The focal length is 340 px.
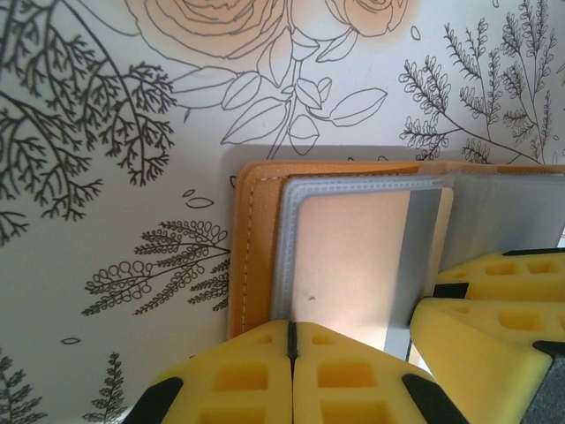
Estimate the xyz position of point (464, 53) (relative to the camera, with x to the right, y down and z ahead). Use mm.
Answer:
(57, -51, 109)

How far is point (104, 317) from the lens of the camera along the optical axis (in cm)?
7.4

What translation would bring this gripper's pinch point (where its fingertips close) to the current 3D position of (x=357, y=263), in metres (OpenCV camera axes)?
(0.019, -0.020, 0.005)

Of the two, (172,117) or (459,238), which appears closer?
(172,117)

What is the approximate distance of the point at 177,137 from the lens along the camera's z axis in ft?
0.23

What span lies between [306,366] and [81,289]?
0.158ft

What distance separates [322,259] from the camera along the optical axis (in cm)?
9.2

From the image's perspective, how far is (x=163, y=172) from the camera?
0.07 meters

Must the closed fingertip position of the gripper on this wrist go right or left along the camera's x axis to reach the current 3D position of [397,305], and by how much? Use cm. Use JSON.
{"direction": "right", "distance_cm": 3.5}

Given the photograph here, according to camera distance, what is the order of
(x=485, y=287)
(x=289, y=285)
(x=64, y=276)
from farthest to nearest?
(x=485, y=287), (x=289, y=285), (x=64, y=276)

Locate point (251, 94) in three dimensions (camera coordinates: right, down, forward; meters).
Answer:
(-0.008, -0.026, 0.076)

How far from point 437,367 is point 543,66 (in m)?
0.12

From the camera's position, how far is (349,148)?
0.10 meters

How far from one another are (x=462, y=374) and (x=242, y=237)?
0.241ft

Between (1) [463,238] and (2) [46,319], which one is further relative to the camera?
(1) [463,238]

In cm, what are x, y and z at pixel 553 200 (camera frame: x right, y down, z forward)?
(11.5, -0.5, 14.7)

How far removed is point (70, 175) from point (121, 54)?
24mm

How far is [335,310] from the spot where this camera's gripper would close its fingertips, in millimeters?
15

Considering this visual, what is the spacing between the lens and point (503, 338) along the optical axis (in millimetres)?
85

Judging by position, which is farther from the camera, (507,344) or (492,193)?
(492,193)

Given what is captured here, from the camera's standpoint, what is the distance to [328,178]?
0.09 meters

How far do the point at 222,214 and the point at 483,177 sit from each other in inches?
3.67

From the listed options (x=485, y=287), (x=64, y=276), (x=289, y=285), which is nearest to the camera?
(x=64, y=276)

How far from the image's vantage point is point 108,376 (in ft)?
0.26

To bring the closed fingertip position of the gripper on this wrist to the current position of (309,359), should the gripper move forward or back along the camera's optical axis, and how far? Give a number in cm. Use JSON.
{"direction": "back", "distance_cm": 2.5}

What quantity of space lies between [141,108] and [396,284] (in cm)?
8.8

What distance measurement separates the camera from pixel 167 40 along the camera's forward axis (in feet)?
0.21
